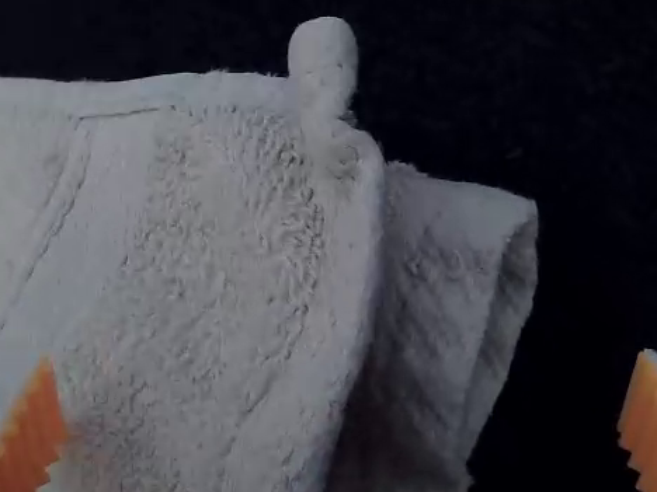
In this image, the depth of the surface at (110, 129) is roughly 15.0 centimeters.
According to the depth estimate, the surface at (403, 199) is 11.9 centimeters from the camera.
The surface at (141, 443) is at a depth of 12.0 centimeters.
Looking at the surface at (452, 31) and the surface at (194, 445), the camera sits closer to the surface at (194, 445).
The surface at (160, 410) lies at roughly 12.1 centimeters from the camera.
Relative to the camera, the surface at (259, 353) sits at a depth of 11.7 centimeters.
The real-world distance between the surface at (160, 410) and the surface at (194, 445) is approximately 0.9 centimeters.
